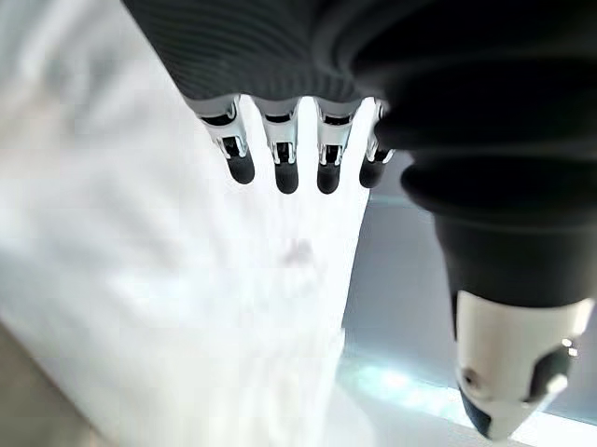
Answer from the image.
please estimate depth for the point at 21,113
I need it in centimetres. 12.7 centimetres.
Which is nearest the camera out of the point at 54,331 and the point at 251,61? The point at 251,61.
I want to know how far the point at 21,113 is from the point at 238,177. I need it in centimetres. 9.7 centimetres.
